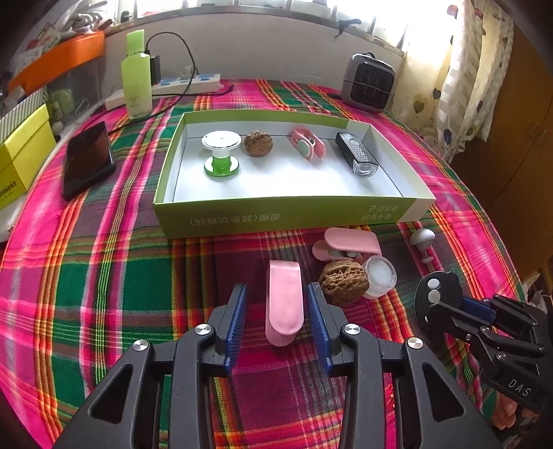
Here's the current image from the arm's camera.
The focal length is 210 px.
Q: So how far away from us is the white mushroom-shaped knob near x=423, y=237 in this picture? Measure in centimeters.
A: Around 15.3 centimeters.
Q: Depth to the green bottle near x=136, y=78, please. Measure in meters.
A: Around 0.200 meters.
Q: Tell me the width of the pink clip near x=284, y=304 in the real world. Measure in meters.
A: Around 0.019 meters.
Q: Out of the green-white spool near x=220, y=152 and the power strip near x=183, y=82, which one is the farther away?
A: The power strip.
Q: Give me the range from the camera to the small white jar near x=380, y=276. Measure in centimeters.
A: Around 12.9 centimeters.
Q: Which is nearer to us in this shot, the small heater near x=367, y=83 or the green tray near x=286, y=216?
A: The green tray.
